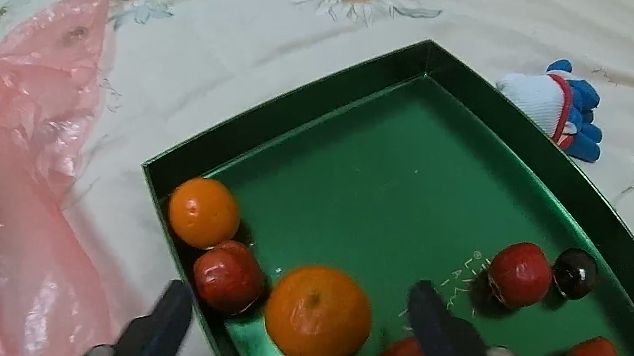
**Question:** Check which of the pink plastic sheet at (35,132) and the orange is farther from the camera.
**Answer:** The pink plastic sheet

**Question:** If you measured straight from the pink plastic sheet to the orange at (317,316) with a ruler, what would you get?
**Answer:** 9.2 inches

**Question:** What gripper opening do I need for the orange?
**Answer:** 1.7 inches

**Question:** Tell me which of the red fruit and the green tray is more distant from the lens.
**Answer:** The green tray

